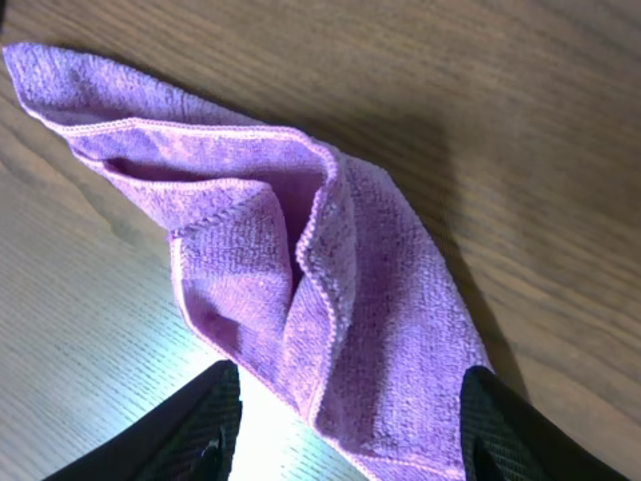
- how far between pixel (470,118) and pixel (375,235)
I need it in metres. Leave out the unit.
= 0.076
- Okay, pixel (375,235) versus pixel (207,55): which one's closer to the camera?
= pixel (375,235)
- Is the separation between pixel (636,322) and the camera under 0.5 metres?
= Yes.
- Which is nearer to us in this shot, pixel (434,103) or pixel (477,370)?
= pixel (477,370)
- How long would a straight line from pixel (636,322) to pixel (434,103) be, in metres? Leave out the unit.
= 0.142
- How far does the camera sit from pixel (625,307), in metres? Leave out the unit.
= 0.192
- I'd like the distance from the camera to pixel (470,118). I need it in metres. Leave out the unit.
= 0.212
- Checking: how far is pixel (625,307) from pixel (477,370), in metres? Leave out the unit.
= 0.154
